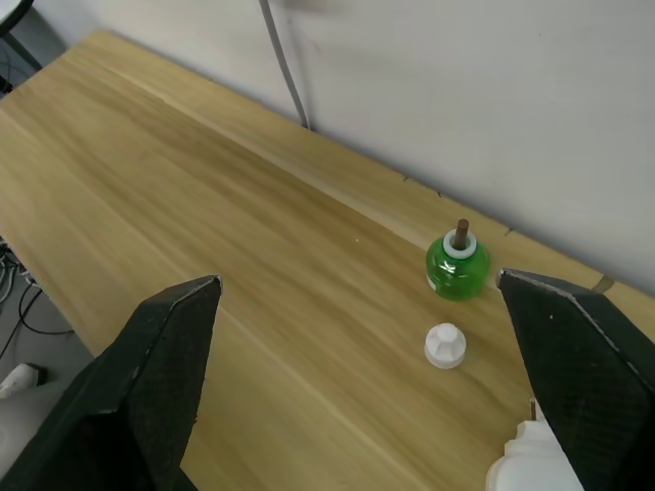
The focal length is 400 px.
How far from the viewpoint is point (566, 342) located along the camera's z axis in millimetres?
74

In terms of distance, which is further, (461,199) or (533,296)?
(461,199)

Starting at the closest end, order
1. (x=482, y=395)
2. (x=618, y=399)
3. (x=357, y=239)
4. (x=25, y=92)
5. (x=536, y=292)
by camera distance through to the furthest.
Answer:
(x=618, y=399) → (x=536, y=292) → (x=482, y=395) → (x=357, y=239) → (x=25, y=92)

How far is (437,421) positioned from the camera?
263 millimetres

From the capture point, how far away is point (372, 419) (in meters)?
0.27

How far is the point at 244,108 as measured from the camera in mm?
455

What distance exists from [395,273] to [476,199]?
10.0cm

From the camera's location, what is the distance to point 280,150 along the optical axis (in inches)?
16.14

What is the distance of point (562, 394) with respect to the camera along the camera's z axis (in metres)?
0.08

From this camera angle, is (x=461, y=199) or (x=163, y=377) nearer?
(x=163, y=377)

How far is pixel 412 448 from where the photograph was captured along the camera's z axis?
261 millimetres

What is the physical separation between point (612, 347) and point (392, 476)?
0.767ft

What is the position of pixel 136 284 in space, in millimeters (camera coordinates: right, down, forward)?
(-177, 35, 368)

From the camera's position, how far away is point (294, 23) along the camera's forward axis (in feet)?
1.03

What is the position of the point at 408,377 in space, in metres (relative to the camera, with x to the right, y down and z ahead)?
(0.056, 0.091, 0.280)

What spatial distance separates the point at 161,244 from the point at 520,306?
35.7cm

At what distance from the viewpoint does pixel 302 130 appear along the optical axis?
41.8 centimetres

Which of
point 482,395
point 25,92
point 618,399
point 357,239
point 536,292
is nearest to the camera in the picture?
point 618,399

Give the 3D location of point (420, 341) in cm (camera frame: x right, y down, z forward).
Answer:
(6.6, 6.8, 29.0)

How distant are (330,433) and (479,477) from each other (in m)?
0.10

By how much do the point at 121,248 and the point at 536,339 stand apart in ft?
1.30

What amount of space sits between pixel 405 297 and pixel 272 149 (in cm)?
20.9

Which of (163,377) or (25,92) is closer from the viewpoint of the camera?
(163,377)
